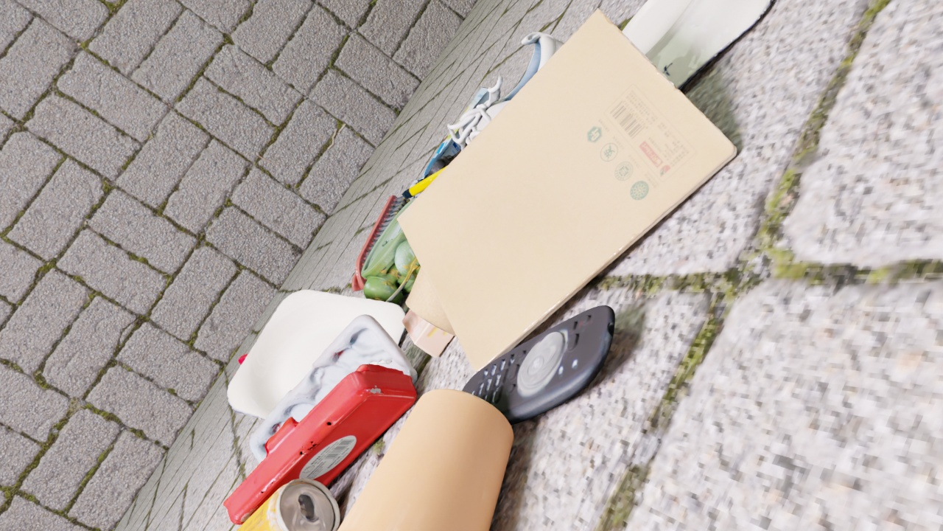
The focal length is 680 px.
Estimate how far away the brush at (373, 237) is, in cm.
93.4
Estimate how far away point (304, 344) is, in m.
0.698
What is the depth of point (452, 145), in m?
0.884
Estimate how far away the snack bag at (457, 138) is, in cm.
97.2
